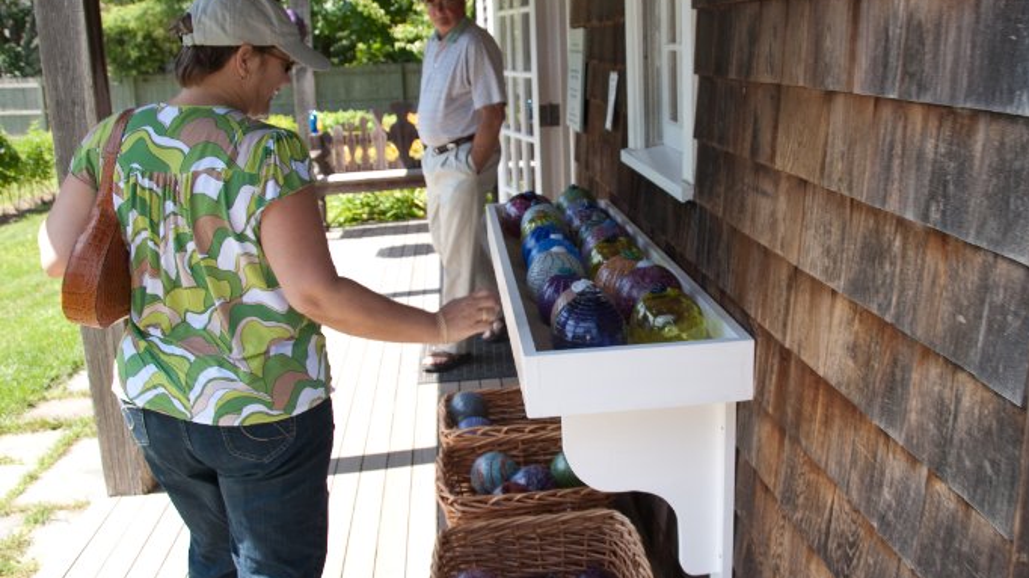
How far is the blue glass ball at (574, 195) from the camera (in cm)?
324.4
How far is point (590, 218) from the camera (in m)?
2.980
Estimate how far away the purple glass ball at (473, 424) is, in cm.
335.4
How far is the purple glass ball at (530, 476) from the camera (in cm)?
294.5
